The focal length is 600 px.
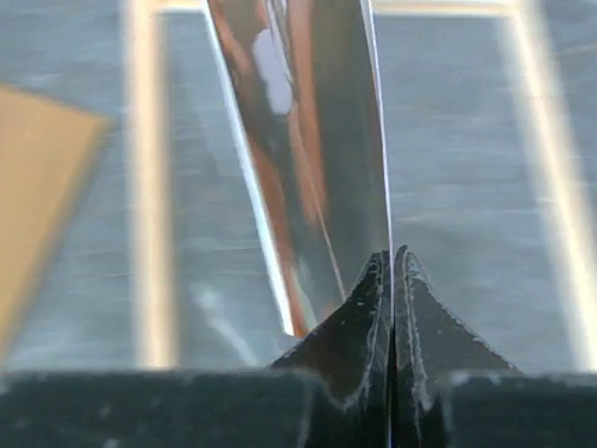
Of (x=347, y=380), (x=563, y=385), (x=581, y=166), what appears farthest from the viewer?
(x=581, y=166)

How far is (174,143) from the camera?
450mm

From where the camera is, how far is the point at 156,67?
45.7cm

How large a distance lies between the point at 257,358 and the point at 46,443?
39.2 centimetres

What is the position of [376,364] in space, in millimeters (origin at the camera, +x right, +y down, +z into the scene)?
(11, 19, 81)

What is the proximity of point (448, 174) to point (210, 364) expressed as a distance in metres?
0.227

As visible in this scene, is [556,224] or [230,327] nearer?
[230,327]

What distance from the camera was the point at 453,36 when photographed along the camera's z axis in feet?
1.649

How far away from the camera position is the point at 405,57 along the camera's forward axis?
49.1 centimetres

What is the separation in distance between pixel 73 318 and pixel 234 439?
1.334 ft

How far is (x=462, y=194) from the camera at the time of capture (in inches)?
18.34

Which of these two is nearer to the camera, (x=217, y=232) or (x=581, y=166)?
(x=217, y=232)

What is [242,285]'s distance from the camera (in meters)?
0.429

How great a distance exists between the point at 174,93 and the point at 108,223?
107 mm

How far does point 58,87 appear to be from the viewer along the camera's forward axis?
451mm

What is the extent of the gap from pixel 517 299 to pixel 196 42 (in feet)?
1.043

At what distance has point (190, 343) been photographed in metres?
0.416

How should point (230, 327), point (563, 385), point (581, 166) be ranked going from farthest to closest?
point (581, 166) > point (230, 327) > point (563, 385)

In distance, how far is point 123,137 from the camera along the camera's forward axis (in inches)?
17.57

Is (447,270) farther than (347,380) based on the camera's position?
Yes

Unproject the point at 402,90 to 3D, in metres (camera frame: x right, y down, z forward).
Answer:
(0.087, -0.110, 0.484)

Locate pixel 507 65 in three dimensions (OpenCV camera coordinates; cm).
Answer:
(18.5, -14.0, 50.1)

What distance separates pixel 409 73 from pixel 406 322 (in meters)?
0.424
